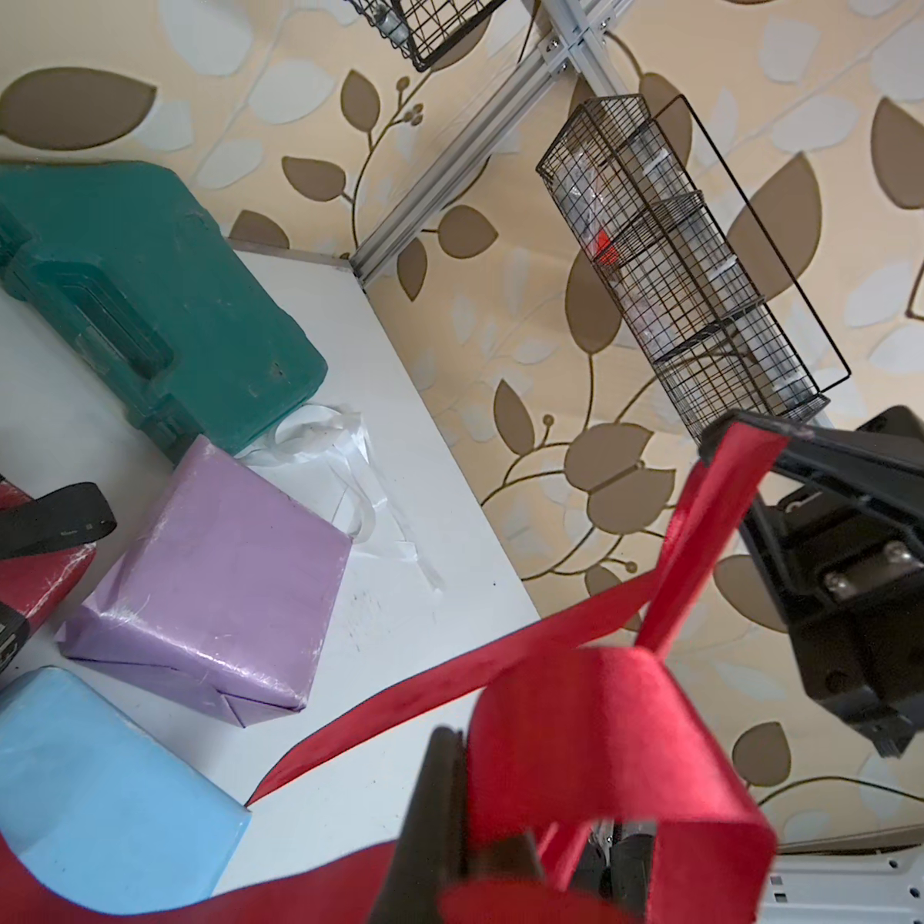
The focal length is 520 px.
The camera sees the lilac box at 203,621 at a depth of 30.9 cm.
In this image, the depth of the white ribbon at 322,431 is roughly 54.9 cm.
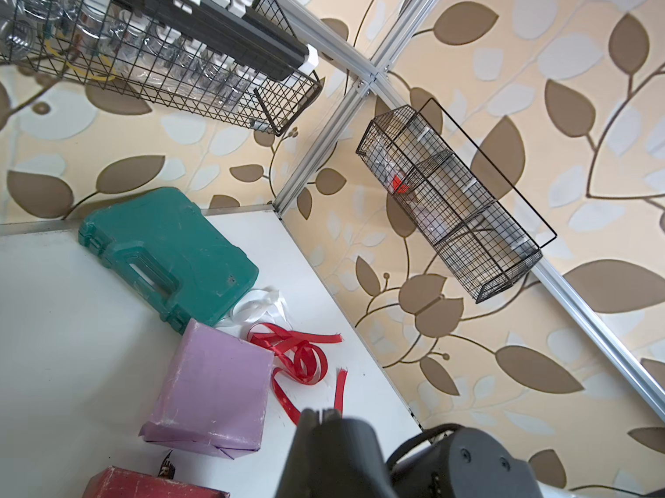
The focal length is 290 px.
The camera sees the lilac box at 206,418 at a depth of 36.4 cm.
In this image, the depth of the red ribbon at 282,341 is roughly 56.4 cm.
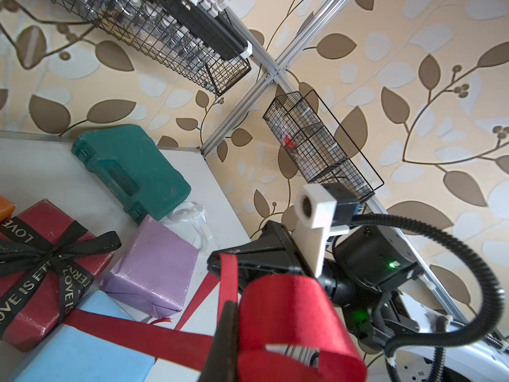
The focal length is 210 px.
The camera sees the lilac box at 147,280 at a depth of 37.3 cm.
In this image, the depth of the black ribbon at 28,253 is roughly 27.4 cm.
